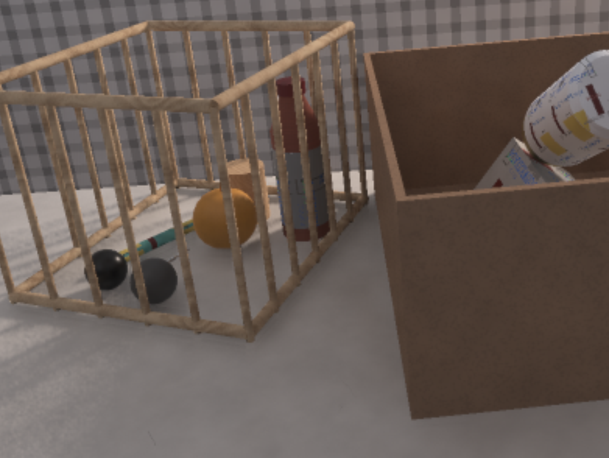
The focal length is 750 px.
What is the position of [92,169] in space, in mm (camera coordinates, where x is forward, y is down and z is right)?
(829, -65, -226)

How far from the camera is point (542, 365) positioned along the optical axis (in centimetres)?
51.6

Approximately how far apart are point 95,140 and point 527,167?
906 millimetres

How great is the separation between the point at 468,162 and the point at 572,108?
1.019 feet

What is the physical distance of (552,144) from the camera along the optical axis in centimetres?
63.0

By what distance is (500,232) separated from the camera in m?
0.471

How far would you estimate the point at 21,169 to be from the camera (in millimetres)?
672

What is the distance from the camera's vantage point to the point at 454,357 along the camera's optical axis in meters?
0.514

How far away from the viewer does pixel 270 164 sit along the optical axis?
4.453 ft

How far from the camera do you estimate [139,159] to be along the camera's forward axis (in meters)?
1.374

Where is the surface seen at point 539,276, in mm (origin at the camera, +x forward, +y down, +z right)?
(485, 31, 154)

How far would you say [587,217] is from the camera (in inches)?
18.32

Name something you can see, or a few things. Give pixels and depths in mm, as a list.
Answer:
- jar [591, 109]: 554 mm
- ball [109, 268]: 736 mm

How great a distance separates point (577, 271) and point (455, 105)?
39.4 centimetres
